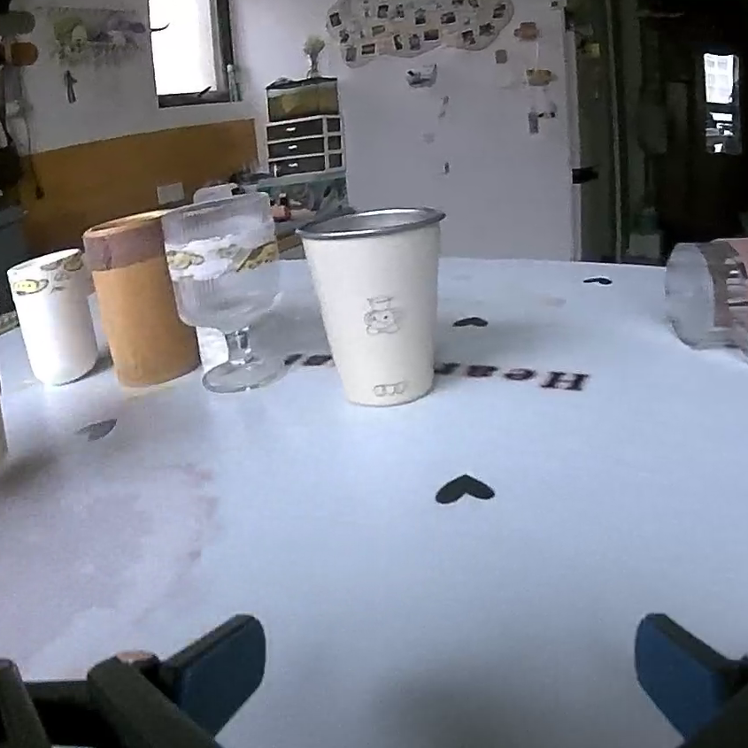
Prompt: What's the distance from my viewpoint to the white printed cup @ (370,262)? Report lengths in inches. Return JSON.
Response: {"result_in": 12.5}

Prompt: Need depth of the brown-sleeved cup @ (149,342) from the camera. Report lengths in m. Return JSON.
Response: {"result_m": 0.417}

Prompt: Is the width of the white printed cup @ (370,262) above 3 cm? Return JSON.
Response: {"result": true}

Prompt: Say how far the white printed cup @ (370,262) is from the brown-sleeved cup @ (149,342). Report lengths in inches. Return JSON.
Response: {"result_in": 7.8}

